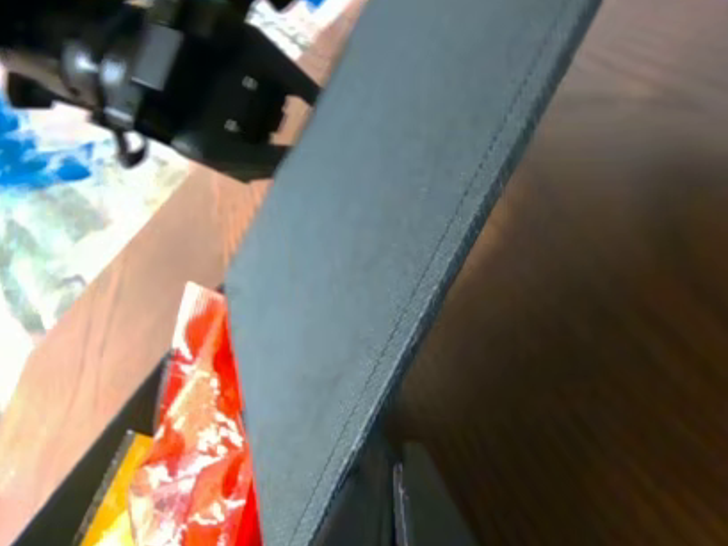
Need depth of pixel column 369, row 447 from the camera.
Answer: Its depth is about 9.0 centimetres.
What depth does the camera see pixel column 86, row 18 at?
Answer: 28.0 centimetres from the camera.
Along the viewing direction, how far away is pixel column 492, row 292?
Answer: 26.8 centimetres.
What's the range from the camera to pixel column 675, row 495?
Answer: That's 16.2 centimetres.
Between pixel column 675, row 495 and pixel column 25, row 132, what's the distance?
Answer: 124.6 centimetres or so.
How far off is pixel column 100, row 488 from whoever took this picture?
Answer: The depth is 27.1 centimetres.
